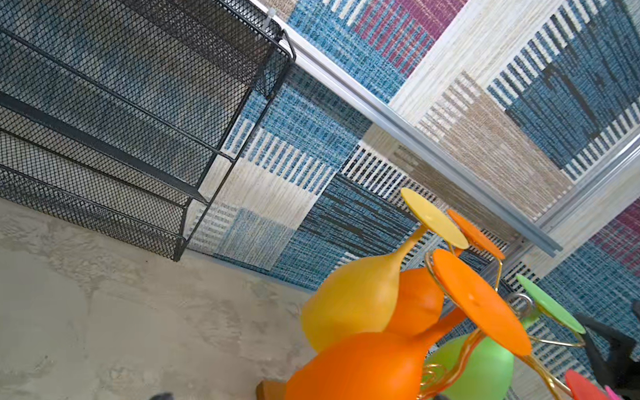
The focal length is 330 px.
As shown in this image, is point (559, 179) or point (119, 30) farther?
point (559, 179)

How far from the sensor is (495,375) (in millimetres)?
337

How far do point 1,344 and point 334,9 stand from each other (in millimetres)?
528

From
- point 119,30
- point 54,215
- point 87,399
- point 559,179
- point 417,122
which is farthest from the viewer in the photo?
point 559,179

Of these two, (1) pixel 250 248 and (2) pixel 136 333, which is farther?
(1) pixel 250 248

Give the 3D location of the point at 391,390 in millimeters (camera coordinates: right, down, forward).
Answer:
(49, 124, 224)

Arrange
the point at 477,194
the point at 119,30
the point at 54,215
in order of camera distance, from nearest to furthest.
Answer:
the point at 119,30, the point at 54,215, the point at 477,194

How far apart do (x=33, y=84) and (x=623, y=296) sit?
109.7 centimetres

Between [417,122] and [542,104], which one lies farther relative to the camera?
[542,104]

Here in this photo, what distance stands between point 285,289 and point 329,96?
359 mm

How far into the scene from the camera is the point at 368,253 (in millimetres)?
768

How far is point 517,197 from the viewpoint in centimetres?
81.2

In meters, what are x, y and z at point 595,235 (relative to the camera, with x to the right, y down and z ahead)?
(0.634, 0.080, 0.796)

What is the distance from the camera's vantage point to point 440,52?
1.773 feet

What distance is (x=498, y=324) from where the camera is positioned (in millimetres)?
195

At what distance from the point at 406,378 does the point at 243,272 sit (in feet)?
1.49

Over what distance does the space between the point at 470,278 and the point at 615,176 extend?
2.702ft

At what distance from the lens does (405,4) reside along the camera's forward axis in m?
0.48

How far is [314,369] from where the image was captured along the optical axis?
0.25m

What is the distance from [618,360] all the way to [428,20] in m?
0.47

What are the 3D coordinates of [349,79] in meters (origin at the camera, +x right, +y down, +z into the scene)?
(0.038, -0.153, 0.468)

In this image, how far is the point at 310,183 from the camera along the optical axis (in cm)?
61.1

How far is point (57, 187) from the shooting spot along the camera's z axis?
44.7 cm
